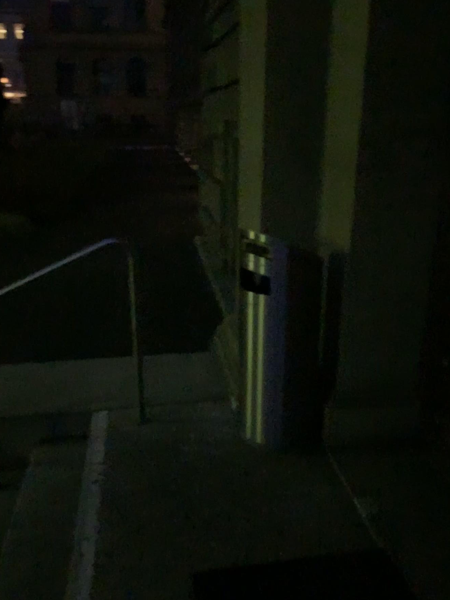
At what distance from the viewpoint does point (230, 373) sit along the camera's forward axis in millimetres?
3156

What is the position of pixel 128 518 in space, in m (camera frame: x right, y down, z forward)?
(-0.38, 0.86, 2.16)

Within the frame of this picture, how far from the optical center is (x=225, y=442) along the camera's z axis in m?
2.65

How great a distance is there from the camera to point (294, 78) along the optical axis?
8.36 ft

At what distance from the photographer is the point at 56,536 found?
7.49ft

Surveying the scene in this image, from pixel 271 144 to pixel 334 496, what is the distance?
63.5 inches

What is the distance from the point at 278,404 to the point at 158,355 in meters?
1.27

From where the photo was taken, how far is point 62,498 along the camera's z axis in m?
2.50

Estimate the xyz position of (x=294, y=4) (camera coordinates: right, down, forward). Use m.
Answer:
(0.31, -1.34, 2.45)

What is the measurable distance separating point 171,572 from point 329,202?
5.51 ft

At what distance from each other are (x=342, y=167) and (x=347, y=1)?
2.11ft

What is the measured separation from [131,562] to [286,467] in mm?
809

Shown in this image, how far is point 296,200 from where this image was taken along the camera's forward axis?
8.97 feet

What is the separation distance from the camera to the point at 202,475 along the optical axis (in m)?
2.41

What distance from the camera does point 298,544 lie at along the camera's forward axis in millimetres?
2025

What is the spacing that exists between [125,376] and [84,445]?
554 millimetres

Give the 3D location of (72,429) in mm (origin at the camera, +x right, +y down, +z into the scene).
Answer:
(-817, 694, 2946)

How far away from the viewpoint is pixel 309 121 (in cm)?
263
